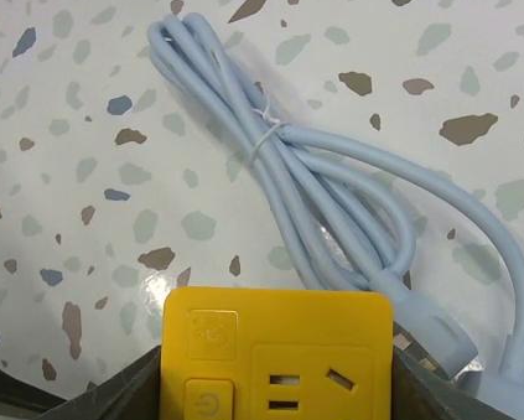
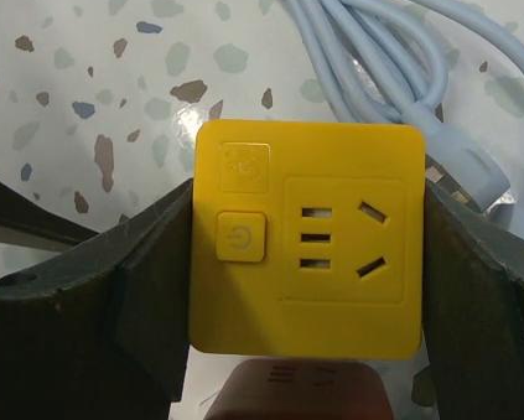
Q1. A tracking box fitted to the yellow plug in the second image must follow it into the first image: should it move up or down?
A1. down

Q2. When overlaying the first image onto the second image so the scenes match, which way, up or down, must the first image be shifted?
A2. up

